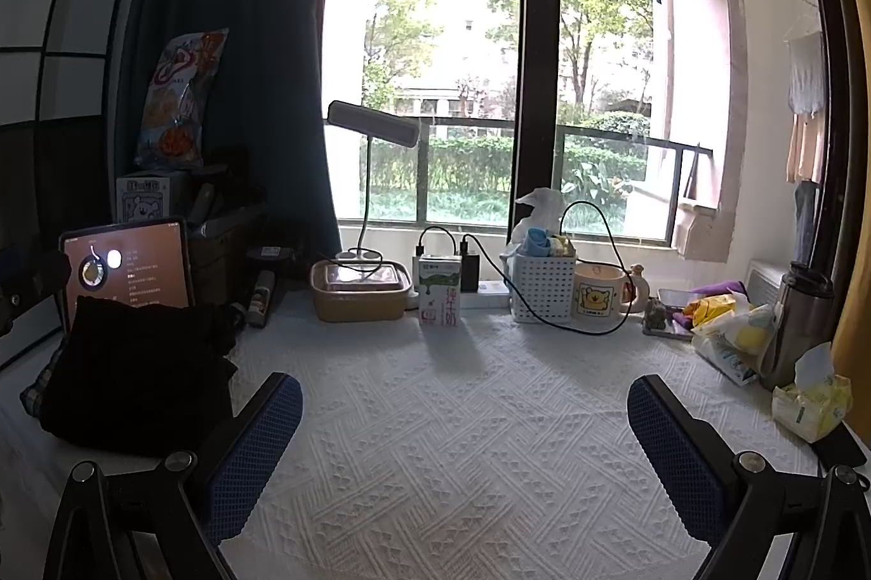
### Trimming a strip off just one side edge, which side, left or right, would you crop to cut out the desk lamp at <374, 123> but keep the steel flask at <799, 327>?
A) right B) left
B) left

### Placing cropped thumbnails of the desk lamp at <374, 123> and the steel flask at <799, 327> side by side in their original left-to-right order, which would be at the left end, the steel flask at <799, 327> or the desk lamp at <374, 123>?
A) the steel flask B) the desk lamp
B) the desk lamp

